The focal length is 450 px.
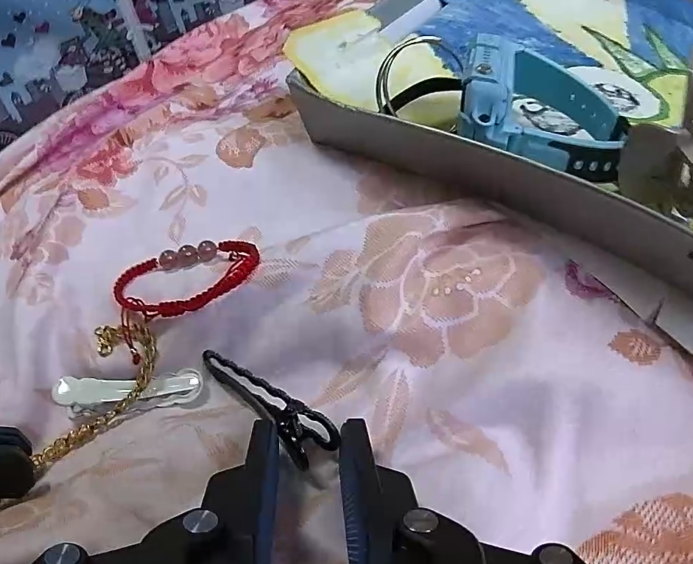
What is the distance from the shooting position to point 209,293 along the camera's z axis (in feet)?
0.48

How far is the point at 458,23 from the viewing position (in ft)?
0.75

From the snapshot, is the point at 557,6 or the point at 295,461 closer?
the point at 295,461

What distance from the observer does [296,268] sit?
151mm

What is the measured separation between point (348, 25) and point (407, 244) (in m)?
0.13

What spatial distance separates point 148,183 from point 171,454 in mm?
146

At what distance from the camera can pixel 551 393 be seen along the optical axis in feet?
0.38

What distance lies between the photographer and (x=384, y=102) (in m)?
0.18

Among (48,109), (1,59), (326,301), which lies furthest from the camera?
(48,109)

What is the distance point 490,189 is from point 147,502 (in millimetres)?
143

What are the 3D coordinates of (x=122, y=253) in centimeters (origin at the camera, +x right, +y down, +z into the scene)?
(-9.8, -1.4, 18.3)

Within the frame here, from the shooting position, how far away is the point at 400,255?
14.5cm

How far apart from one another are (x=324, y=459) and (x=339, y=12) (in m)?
0.32

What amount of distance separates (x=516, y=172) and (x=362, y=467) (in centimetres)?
9.8

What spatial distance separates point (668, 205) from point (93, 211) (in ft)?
0.79

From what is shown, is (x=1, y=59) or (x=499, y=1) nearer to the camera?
(x=499, y=1)

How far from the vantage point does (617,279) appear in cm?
12.9

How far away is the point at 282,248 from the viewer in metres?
0.16

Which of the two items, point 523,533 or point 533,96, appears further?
point 533,96

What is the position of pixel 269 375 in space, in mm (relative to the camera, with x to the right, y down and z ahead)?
(-24, 29, 139)

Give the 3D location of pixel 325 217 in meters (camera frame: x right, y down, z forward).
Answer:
(-0.008, -0.025, 0.173)

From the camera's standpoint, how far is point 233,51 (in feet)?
1.10

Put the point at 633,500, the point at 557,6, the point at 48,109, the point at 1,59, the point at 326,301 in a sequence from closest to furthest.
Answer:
the point at 633,500
the point at 326,301
the point at 557,6
the point at 1,59
the point at 48,109
